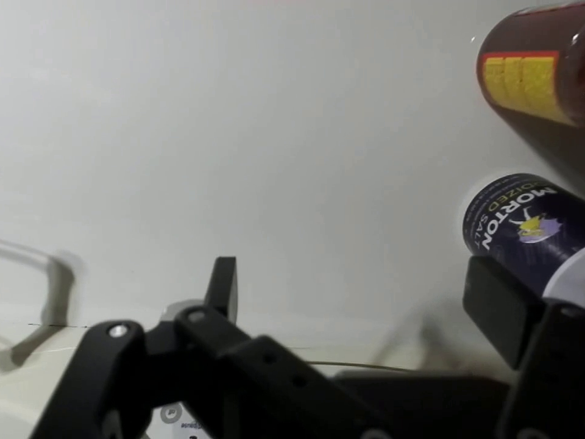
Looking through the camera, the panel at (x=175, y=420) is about 377 millimetres away.
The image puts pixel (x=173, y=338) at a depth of 112 millimetres.
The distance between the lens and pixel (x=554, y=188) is 343 millimetres.
